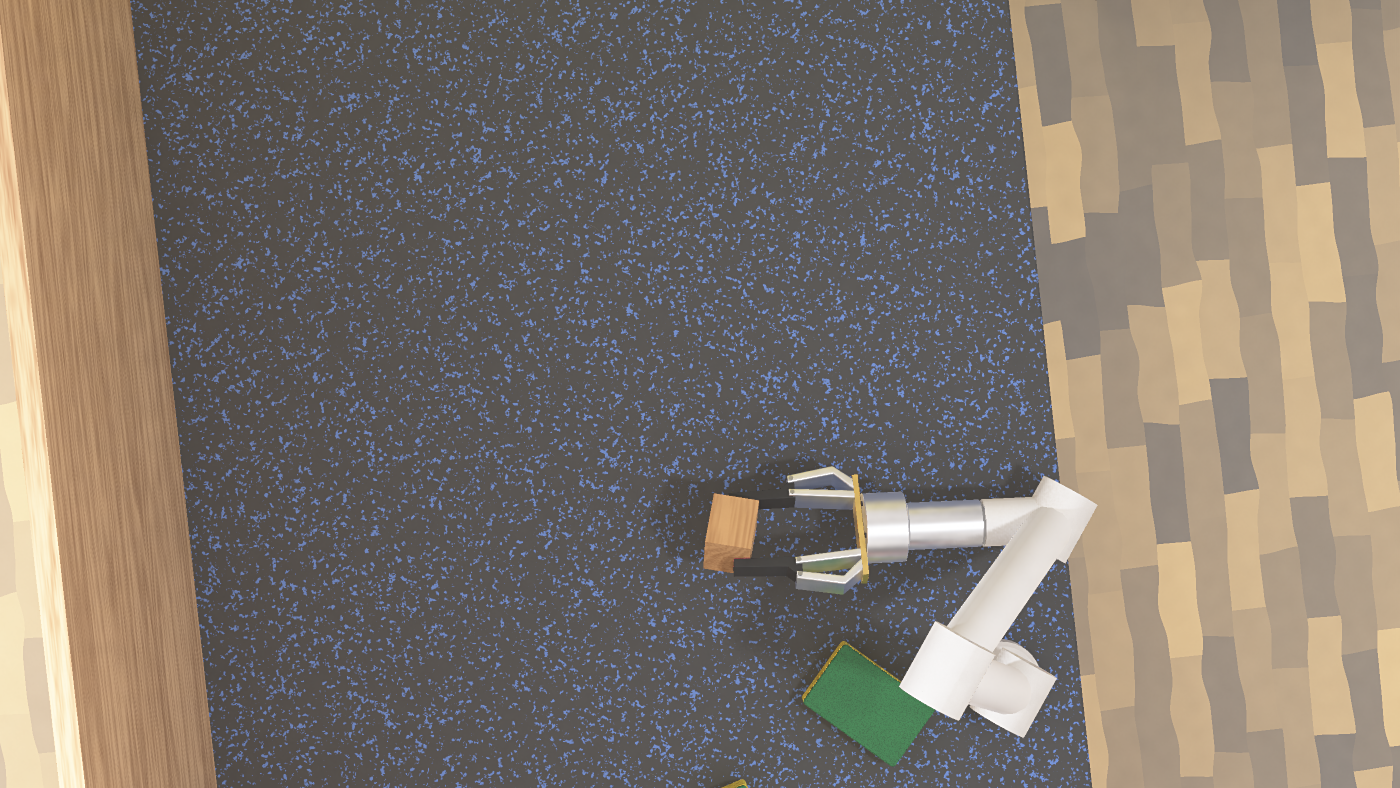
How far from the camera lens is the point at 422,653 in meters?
2.37

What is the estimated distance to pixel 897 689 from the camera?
7.679 feet

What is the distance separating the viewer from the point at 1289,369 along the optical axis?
299.0 cm

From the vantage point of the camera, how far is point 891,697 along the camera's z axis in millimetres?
2341

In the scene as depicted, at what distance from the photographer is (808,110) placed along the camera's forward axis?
236.7cm

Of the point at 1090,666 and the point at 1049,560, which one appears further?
the point at 1090,666

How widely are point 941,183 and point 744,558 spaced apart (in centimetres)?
42.5

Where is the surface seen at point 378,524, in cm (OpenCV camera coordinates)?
(-31.7, 12.9, 236.9)

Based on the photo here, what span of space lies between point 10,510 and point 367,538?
0.81 metres

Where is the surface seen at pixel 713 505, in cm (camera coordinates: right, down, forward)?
(1.3, 10.5, 227.1)

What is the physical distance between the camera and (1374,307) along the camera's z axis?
299.0 centimetres

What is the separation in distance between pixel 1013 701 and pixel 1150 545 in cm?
85.1

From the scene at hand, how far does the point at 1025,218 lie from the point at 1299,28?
79.9 centimetres

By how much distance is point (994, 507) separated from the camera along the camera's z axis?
2.29 metres

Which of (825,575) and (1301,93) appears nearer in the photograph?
(825,575)

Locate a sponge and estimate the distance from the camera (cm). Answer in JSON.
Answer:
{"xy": [867, 704], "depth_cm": 234.1}

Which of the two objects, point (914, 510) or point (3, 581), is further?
point (3, 581)

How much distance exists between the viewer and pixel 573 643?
2.37 metres
